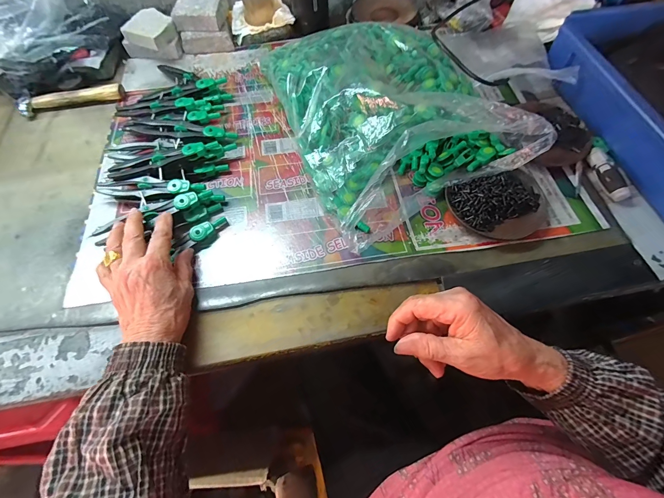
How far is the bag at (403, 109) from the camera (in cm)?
40.9
